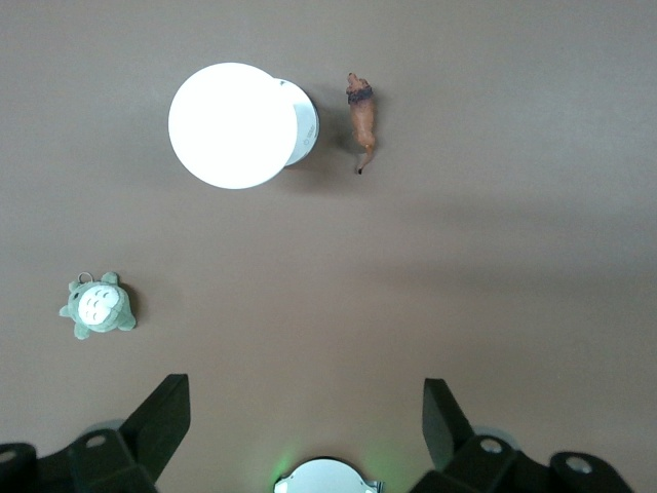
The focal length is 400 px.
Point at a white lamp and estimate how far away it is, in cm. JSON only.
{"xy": [242, 123], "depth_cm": 36.2}
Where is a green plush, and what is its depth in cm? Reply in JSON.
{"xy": [99, 305], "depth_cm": 59.6}
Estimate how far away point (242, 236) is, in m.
0.620
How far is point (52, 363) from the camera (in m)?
0.696
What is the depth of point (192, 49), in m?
0.556
